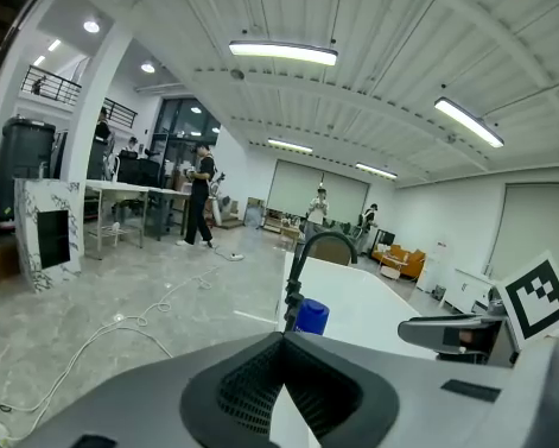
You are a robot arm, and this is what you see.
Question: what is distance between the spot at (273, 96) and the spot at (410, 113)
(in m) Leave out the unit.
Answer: 2.37

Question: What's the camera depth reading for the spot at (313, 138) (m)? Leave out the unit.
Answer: 4.45

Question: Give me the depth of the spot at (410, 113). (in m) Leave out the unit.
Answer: 2.26

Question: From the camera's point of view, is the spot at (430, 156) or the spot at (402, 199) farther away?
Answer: spot at (402, 199)

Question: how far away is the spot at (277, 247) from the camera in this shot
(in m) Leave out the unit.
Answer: 3.95

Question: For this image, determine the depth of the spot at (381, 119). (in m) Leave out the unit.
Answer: 2.78

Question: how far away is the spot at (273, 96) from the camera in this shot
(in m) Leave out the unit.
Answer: 3.10

